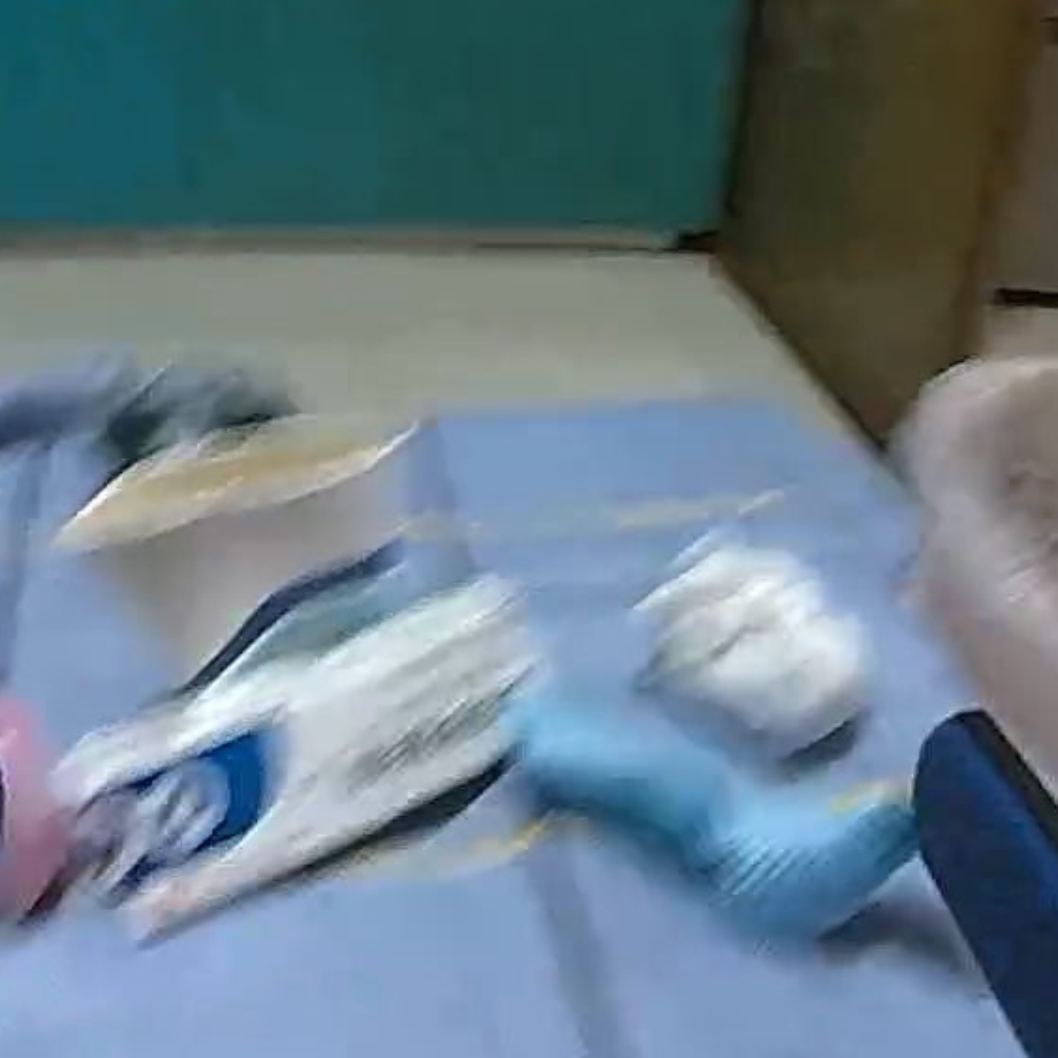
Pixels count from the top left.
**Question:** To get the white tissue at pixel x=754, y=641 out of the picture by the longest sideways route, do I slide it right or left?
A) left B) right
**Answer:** A

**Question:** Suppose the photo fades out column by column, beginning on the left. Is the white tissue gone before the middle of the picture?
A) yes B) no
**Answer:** B

